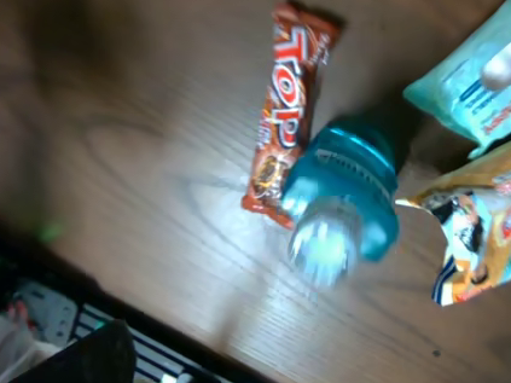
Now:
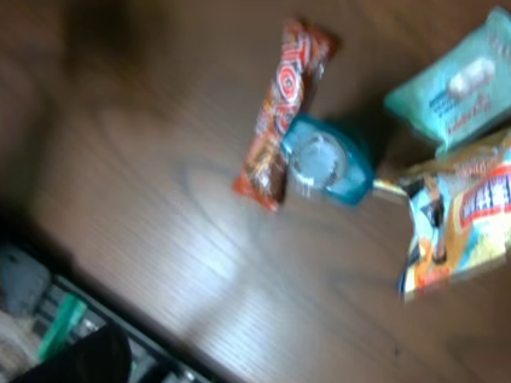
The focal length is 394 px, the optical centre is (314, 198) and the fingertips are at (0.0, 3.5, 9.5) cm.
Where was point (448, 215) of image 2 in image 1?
[488, 234]
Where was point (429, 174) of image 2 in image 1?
[464, 193]
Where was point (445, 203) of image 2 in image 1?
[484, 224]
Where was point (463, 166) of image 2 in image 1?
[504, 179]
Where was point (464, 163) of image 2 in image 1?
[506, 176]
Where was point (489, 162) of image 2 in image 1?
out of view
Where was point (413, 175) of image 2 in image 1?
[445, 192]
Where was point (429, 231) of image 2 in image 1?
[466, 254]
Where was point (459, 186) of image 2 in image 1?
[501, 204]
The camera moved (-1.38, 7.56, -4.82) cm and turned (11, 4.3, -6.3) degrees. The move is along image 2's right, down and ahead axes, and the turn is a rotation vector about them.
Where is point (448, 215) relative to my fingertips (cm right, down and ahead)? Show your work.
Same point in image 1: (488, 234)
Lens distortion: small
Without the rotation = (488, 234) rotated by (-11, -4.3, 6.3) degrees = (451, 328)
Disparity in y = 328 − 215 = 113 px
Pixels from centre = 328 − 198 = 130 px
Depth = (focal length × move down − pixels from centre × move ahead) / disparity = (394 × 7.56 − 130 × (-4.82)) / 113 = (2978.64 − (-626.6)) / 113 = 3605.24 / 113 = 31.9 cm
Right of the camera = (x − centre x) × depth / focal length = (448 − 314) × 31.9 / 394 = 10.8 cm
Down from the camera = (y − centre y) × depth / focal length = (215 − 198) × 31.9 / 394 = 1.4 cm
Offset = (right, down, depth) − fingertips = (10.8, 1.4, 31.9) − (0.0, 3.5, 9.5) = (10.8, -2.1, 22.4) cm
Between the fingers? no
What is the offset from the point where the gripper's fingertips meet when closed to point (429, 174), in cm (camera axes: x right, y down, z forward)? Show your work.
Same point in image 1: (464, 193)
Lens distortion: small
Without the rotation = (464, 193) rotated by (-11, -4.3, 6.3) degrees = (429, 283)
Disparity in y = 283 − 174 = 109 px
Pixels from centre = 283 − 198 = 85 px
Depth = (focal length × move down − pixels from centre × move ahead) / disparity = (394 × 7.56 − 85 × (-4.82)) / 109 = (2978.64 − (-409.7)) / 109 = 3388.34 / 109 = 31.1 cm
Right of the camera = (x − centre x) × depth / focal length = (429 − 314) × 31.1 / 394 = 9.1 cm
Down from the camera = (y − centre y) × depth / focal length = (174 − 198) × 31.1 / 394 = -1.9 cm
Offset = (right, down, depth) − fingertips = (9.1, -1.9, 31.1) − (0.0, 3.5, 9.5) = (9.1, -5.4, 21.6) cm
Between the fingers? no
